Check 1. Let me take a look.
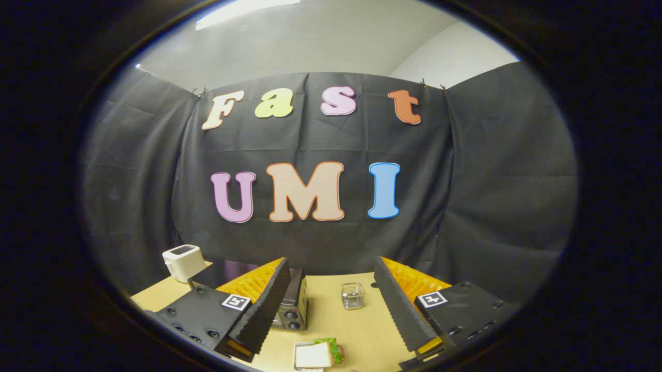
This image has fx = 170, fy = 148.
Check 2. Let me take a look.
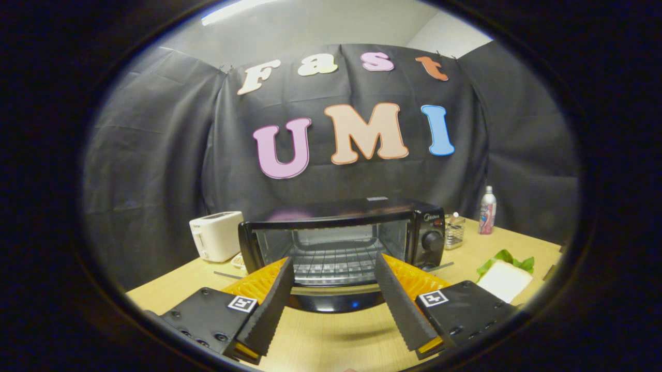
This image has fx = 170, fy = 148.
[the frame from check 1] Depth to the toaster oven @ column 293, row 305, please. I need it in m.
0.319
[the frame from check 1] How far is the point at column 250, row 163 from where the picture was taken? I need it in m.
0.779
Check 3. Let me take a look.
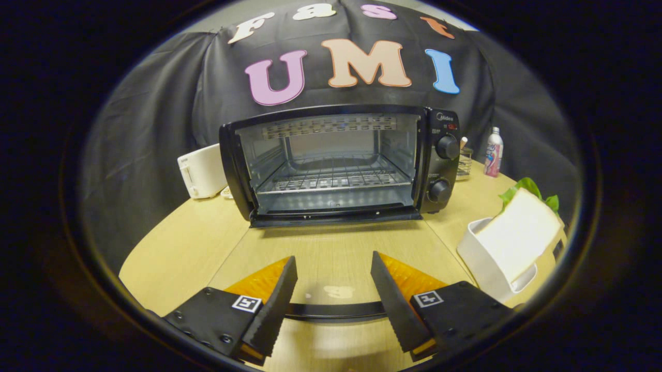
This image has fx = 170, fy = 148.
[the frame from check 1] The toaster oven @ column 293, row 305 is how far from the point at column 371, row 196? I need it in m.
0.628
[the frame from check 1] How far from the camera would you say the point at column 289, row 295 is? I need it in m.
0.362
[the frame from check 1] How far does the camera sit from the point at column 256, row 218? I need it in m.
0.786
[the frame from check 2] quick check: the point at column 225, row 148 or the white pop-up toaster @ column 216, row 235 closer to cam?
white pop-up toaster @ column 216, row 235
